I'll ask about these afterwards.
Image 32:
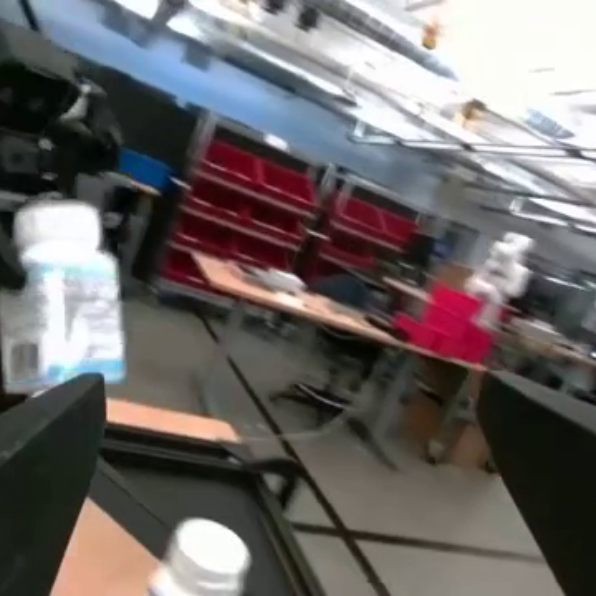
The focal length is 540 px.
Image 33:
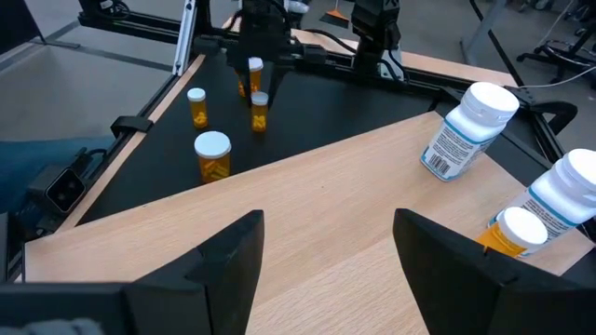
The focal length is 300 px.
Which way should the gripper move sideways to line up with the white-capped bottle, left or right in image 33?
Right
